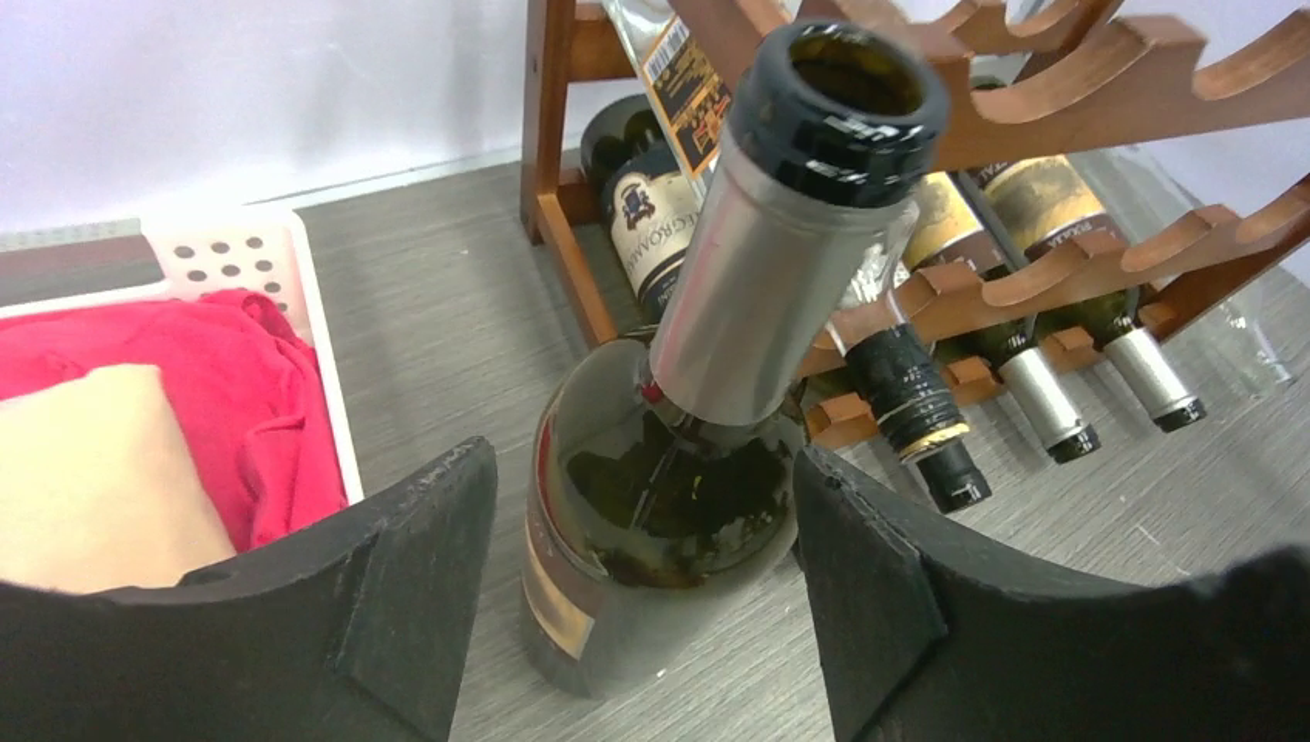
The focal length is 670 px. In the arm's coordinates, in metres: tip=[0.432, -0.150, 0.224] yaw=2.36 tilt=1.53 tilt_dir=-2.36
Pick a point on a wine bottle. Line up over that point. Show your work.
Wine bottle: pixel (671, 436)
Where the gripper would land: (643, 455)
Offset right in the picture ≈ 0.005 m
Offset up in the picture ≈ 0.001 m
Picture right, in the arm's axes = (cos(yaw), sin(yaw)) = (cos(2.36), sin(2.36)) = (-0.710, 0.704)
Picture up, in the arm's axes = (-sin(yaw), cos(yaw)) = (-0.704, -0.710)
Move = offset right * picture right + offset up * picture up = 0.005 * (-0.710, 0.704) + 0.001 * (-0.704, -0.710) = (-0.004, 0.003) m
Target = tip + move = (0.432, -0.150) + (-0.004, 0.003) = (0.428, -0.147) m
Length of the move = sqrt((-0.004)^2 + 0.003^2) = 0.005 m
Lined up before moving (within 0.02 m)? 0.005 < 0.02, so yes
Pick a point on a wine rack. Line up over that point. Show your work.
Wine rack: pixel (1111, 88)
Where the gripper would land: (643, 455)
Offset right in the picture ≈ 0.130 m
Offset up in the picture ≈ 0.106 m
Picture right, in the arm's axes = (cos(yaw), sin(yaw)) = (cos(2.36), sin(2.36)) = (-0.710, 0.704)
Picture up, in the arm's axes = (-sin(yaw), cos(yaw)) = (-0.704, -0.710)
Move = offset right * picture right + offset up * picture up = 0.130 * (-0.710, 0.704) + 0.106 * (-0.704, -0.710) = (-0.167, 0.016) m
Target = tip + move = (0.432, -0.150) + (-0.167, 0.016) = (0.265, -0.134) m
Length of the move = sqrt((-0.167)^2 + 0.016^2) = 0.168 m
Lined up before moving (within 0.02 m)? 0.168 >= 0.02, so no
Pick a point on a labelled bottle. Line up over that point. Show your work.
Labelled bottle: pixel (952, 240)
Where the gripper would land: (643, 455)
Offset right in the picture ≈ 0.214 m
Offset up in the picture ≈ 0.246 m
Picture right, in the arm's axes = (cos(yaw), sin(yaw)) = (cos(2.36), sin(2.36)) = (-0.710, 0.704)
Picture up, in the arm's axes = (-sin(yaw), cos(yaw)) = (-0.704, -0.710)
Move = offset right * picture right + offset up * picture up = 0.214 * (-0.710, 0.704) + 0.246 * (-0.704, -0.710) = (-0.325, -0.024) m
Target = tip + move = (0.432, -0.150) + (-0.325, -0.024) = (0.107, -0.174) m
Length of the move = sqrt((-0.325)^2 + (-0.024)^2) = 0.326 m
Lined up before moving (within 0.02 m)? 0.326 >= 0.02, so no
